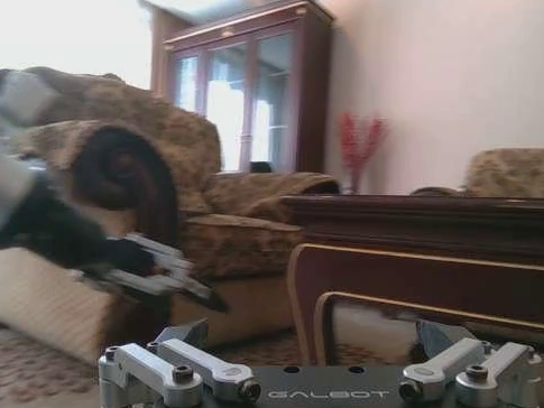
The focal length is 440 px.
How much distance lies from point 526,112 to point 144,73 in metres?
3.013

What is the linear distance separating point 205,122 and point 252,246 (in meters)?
0.950

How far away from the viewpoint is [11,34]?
3.114m

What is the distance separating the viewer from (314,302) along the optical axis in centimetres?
91.2

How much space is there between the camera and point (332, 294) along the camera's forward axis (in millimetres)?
885

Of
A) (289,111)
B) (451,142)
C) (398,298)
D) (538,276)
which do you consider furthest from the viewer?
(289,111)

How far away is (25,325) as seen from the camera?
133.7cm

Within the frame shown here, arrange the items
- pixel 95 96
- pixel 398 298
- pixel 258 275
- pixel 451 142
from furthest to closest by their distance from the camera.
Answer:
pixel 451 142 > pixel 95 96 > pixel 258 275 > pixel 398 298

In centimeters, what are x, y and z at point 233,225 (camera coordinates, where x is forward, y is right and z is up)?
(133.0, -11.4, -6.7)

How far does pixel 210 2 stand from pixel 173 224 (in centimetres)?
322.2

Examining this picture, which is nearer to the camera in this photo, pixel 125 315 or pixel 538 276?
pixel 538 276

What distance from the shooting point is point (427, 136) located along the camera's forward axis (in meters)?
2.935

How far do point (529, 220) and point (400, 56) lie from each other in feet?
8.929

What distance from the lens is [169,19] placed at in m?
4.118

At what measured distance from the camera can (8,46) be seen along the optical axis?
121.91 inches

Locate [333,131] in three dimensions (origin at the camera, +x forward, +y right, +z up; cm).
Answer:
(340.3, 47.7, 55.4)

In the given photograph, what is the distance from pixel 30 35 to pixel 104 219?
2773 mm

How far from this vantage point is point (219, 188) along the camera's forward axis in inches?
79.31

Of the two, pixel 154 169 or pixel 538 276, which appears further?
pixel 154 169

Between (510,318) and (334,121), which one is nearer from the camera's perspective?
(510,318)

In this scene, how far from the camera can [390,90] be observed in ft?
10.279

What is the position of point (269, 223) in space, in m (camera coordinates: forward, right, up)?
(1.505, -0.007, -0.069)

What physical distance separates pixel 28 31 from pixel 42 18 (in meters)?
0.150
